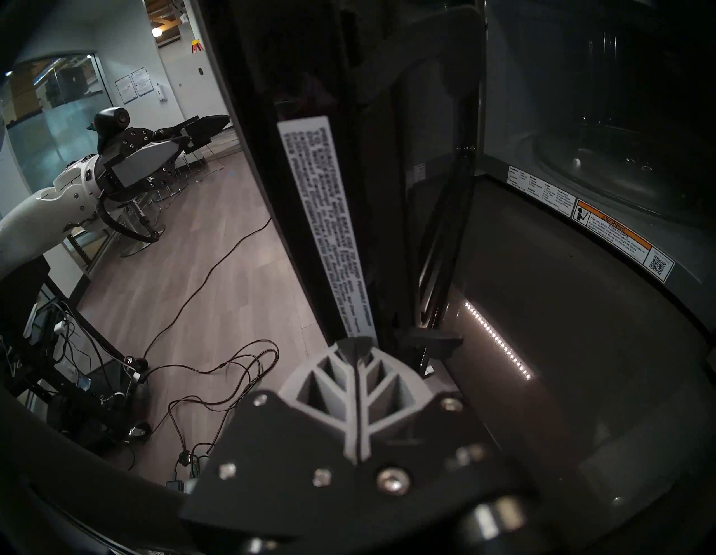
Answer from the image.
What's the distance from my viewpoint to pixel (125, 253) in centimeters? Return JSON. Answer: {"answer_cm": 257.2}
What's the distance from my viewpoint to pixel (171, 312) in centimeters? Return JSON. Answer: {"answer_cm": 169.6}
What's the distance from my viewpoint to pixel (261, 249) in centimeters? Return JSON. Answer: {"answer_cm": 203.8}
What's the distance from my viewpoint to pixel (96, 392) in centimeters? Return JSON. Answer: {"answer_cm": 105.5}
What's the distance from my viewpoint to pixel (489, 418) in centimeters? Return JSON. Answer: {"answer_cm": 18.3}
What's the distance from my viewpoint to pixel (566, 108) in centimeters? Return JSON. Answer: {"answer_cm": 41.5}
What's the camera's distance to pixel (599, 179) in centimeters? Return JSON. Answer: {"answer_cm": 28.5}
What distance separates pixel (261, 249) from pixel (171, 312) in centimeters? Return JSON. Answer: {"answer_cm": 75.6}
